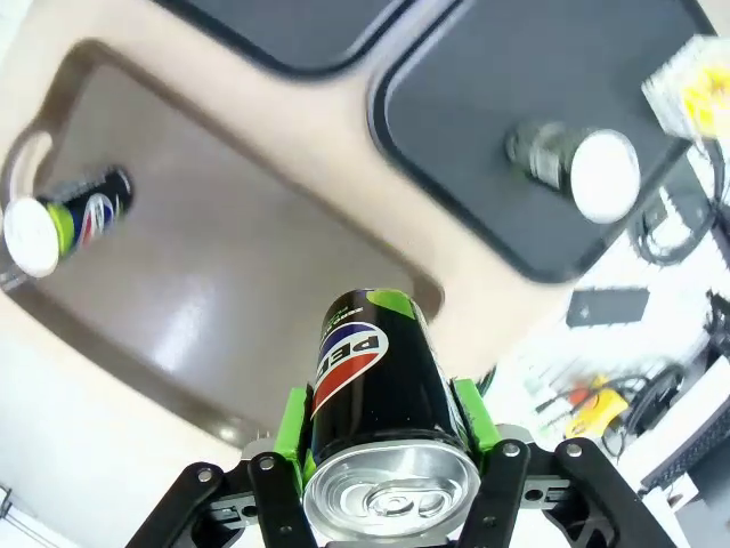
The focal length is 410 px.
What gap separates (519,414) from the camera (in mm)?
613

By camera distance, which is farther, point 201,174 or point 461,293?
point 461,293

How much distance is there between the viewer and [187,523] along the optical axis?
0.078 meters

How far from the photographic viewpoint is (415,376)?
120 mm

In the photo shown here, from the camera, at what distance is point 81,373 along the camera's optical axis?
0.393m

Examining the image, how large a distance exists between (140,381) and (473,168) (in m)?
0.388

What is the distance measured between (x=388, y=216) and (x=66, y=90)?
0.302m

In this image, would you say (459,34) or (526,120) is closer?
(459,34)

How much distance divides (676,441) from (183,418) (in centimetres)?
98.2

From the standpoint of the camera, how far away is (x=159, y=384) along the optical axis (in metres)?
0.395

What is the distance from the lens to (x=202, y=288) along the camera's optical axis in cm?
35.2

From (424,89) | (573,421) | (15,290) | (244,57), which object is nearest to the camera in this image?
(244,57)

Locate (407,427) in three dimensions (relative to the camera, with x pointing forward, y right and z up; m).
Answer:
(0.099, 0.009, -0.033)

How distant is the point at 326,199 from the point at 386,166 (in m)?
0.054

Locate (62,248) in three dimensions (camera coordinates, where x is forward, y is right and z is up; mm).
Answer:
(208, -196, 29)

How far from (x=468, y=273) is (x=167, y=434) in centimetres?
39.7

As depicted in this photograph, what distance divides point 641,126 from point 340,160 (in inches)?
11.13

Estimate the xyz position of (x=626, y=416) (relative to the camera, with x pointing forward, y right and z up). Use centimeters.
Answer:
(61.7, 45.2, -21.6)

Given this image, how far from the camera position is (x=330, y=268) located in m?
0.354

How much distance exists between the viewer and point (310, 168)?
12.24 inches

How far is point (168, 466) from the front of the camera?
0.475 m

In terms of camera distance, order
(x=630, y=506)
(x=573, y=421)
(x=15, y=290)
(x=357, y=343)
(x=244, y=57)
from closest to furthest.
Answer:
(x=630, y=506)
(x=357, y=343)
(x=244, y=57)
(x=15, y=290)
(x=573, y=421)

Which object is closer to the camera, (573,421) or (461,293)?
(461,293)
